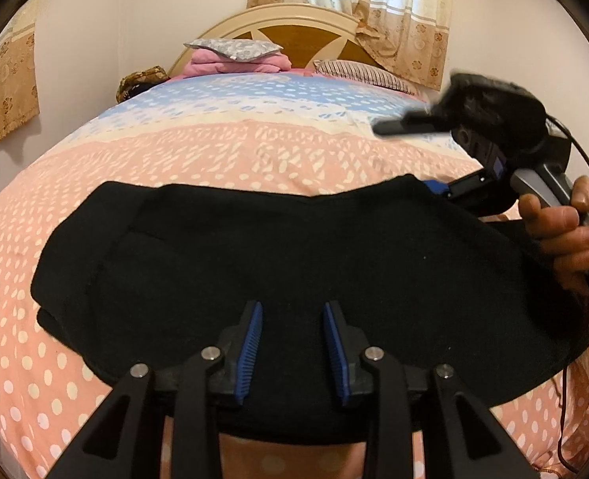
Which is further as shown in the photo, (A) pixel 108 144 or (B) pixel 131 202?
(A) pixel 108 144

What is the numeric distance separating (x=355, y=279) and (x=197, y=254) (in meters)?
0.085

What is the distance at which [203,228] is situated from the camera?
0.137 meters

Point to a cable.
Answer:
(585, 155)

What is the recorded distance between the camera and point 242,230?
0.458 feet

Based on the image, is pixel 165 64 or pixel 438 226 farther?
pixel 165 64

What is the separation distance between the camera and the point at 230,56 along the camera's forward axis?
0.917m

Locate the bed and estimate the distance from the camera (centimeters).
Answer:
[219,147], 26.9 centimeters

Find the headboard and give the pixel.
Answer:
(298, 26)

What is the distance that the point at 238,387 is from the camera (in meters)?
0.061

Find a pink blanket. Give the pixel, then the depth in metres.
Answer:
(235, 59), 0.928 metres

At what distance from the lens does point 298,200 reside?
16.4 centimetres

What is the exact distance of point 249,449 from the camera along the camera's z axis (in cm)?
7.2

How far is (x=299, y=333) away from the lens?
99 millimetres

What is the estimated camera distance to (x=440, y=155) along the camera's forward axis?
0.329m

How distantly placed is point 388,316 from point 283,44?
1760 millimetres

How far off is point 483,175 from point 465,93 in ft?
0.294

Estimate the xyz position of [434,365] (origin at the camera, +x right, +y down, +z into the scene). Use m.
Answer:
(0.066, 0.058, 0.088)

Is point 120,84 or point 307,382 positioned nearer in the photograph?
point 307,382

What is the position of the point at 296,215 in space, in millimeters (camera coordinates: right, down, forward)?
(1, -15, 153)

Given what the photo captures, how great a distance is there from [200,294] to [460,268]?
0.150 m
